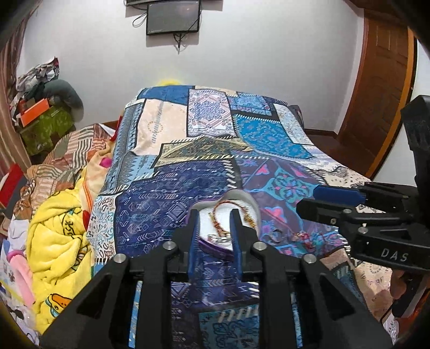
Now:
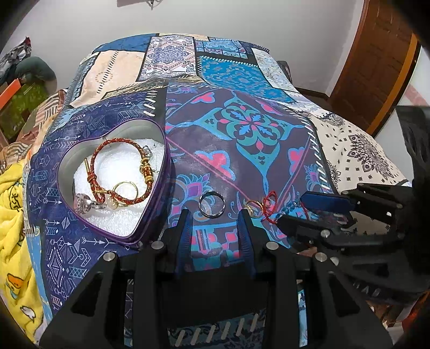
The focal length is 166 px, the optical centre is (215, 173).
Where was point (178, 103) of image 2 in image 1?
[248, 174]
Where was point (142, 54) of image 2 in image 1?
[185, 107]
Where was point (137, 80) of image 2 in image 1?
[187, 135]
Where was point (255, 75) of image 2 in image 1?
[279, 132]
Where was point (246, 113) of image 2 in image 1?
[288, 180]
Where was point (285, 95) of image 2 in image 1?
[304, 150]
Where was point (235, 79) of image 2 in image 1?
[265, 138]
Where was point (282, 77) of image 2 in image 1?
[299, 131]
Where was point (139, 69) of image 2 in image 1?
[185, 123]
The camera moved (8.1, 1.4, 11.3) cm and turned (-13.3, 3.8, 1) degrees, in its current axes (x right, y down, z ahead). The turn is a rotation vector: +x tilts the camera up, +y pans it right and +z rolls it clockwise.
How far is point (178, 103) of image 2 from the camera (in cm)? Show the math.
In image 1: (248, 174)
Lens distortion: too large to triangulate
Estimated depth ≈ 17.4 cm
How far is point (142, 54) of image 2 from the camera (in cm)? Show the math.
In image 1: (185, 107)
Lens distortion: too large to triangulate
Estimated depth ≈ 40.2 cm
